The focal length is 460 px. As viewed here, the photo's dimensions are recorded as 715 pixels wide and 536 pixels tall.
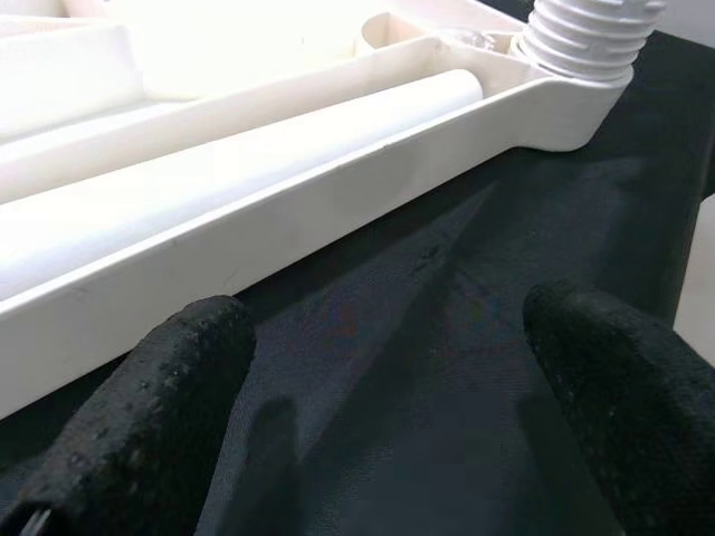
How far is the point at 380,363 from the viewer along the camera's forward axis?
0.511 feet

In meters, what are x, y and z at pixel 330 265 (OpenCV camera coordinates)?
(-0.012, -0.001, 0.185)

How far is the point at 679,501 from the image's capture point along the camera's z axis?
0.194 ft

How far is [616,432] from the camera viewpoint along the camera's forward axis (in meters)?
0.071

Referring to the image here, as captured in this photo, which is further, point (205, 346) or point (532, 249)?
point (532, 249)

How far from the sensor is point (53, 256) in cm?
12.3

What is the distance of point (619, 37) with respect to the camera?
0.643 feet

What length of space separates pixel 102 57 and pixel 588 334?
24.0cm

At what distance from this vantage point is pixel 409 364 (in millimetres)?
156

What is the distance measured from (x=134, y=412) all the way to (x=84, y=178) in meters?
0.127

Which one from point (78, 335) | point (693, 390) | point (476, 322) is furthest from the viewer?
point (476, 322)

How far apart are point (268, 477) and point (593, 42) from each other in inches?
8.53

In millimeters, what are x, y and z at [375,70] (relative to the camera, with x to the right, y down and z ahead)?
(7, -95, 220)

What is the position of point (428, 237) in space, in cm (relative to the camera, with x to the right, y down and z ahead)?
(3.0, -1.3, 20.1)

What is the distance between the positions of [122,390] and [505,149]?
0.218 meters

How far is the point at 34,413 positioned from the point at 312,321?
8.6 centimetres

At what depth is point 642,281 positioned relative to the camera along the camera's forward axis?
0.189 m

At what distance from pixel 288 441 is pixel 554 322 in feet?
0.281

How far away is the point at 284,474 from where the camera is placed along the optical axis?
0.128 metres

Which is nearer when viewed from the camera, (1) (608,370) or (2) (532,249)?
(1) (608,370)

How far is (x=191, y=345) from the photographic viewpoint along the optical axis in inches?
2.83

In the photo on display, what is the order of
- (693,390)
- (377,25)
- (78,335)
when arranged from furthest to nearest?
(377,25) > (78,335) > (693,390)

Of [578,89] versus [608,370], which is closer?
[608,370]
